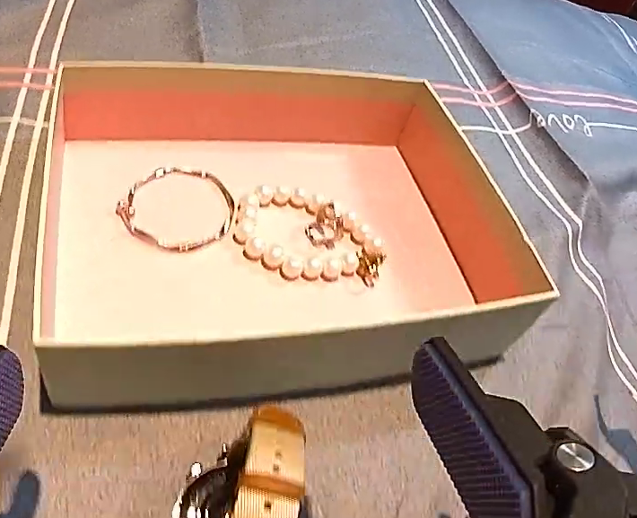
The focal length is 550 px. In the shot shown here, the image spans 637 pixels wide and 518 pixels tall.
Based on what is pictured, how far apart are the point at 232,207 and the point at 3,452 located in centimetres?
15.5

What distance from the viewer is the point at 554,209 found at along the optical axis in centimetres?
32.4

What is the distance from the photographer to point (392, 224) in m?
0.290

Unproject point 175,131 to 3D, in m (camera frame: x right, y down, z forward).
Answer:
(-0.074, -0.066, 0.276)

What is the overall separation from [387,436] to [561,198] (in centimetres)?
20.7

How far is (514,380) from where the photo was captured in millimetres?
243

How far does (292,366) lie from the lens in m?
0.191

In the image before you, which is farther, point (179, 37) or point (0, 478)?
point (179, 37)

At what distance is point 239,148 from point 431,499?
0.201m

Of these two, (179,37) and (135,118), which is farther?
(179,37)

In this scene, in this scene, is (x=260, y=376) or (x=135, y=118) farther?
(x=135, y=118)

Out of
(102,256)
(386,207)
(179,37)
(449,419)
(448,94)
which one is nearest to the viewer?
(449,419)

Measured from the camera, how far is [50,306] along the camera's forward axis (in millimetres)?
179

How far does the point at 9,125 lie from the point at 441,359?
0.822 feet

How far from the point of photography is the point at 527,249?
23.4cm

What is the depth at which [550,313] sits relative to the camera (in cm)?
27.2

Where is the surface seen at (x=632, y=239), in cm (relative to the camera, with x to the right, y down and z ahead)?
(21.9, -0.7, 33.7)

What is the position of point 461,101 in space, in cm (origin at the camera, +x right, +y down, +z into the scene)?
(10.6, -10.9, 37.8)

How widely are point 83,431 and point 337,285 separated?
130mm

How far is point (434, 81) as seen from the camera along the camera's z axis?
1.259 ft

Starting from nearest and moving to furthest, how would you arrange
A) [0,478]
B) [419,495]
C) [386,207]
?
1. [0,478]
2. [419,495]
3. [386,207]

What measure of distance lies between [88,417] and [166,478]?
0.036 metres

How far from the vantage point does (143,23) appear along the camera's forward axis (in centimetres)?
33.3
